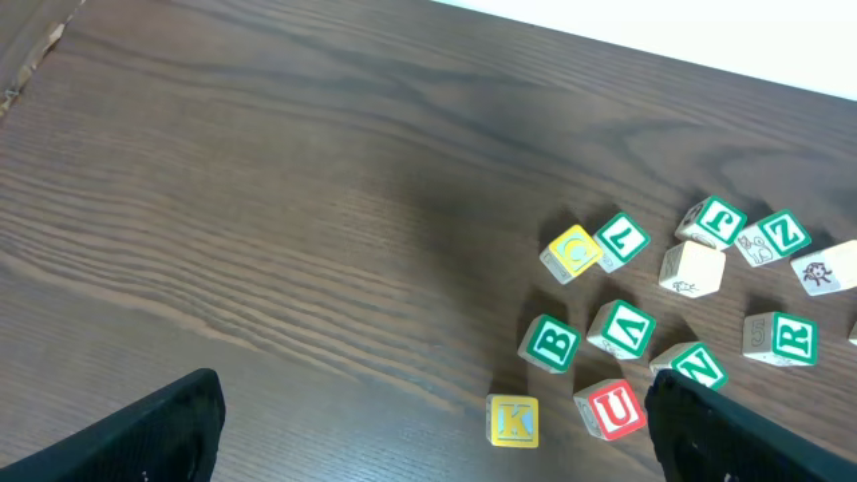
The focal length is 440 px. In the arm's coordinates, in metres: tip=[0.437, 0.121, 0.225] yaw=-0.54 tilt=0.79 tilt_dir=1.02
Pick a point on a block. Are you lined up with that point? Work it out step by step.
Block: at (694, 263)
Where the gripper would land if it went straight down: (425, 392)
Offset right in the image: about 0.189 m
Offset up in the image: about 0.090 m
Image right, in the arm's axes = (cos(yaw), sin(yaw)) = (cos(-0.54), sin(-0.54)) = (0.858, -0.514)
Image up, in the arm's axes = (-sin(yaw), cos(yaw)) = (0.514, 0.858)
Move = offset right * image right + offset up * image up = 0.189 * (0.858, -0.514) + 0.090 * (0.514, 0.858) = (0.208, -0.020) m
New position = tip + move = (0.437, 0.121) + (0.208, -0.020) = (0.645, 0.101) m
Length of the move = sqrt(0.208^2 + (-0.020)^2) = 0.209 m
Lined up (within 0.02 m)? 0.209 >= 0.02, so no
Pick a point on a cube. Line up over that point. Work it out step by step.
Cube: at (613, 417)
Where the gripper would land if it went straight down: (425, 392)
Offset right in the image: about 0.121 m
Offset up in the image: about -0.013 m
Image right, in the arm's axes = (cos(yaw), sin(yaw)) = (cos(-0.54), sin(-0.54)) = (0.858, -0.514)
Image up, in the arm's axes = (-sin(yaw), cos(yaw)) = (0.514, 0.858)
Move = offset right * image right + offset up * image up = 0.121 * (0.858, -0.514) + (-0.013) * (0.514, 0.858) = (0.097, -0.073) m
New position = tip + move = (0.437, 0.121) + (0.097, -0.073) = (0.534, 0.048) m
Length of the move = sqrt(0.097^2 + (-0.073)^2) = 0.121 m
Lined up already (within 0.02 m)? 0.121 >= 0.02, so no
